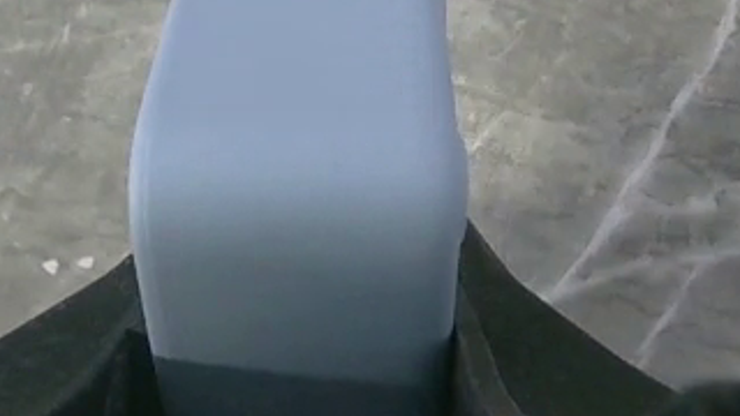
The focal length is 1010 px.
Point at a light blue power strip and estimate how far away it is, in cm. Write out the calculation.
Position in the image: (299, 153)
Edges: (142, 296), (454, 296)
Apparent span = 454 - 142 = 312 px
Real span ≈ 2.7 cm
Depth = focal length · real span / apparent span = 1010 · 2.7 / 312 = 8.7 cm
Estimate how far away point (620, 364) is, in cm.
8.4
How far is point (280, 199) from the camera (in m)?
0.082
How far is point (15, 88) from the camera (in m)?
0.263
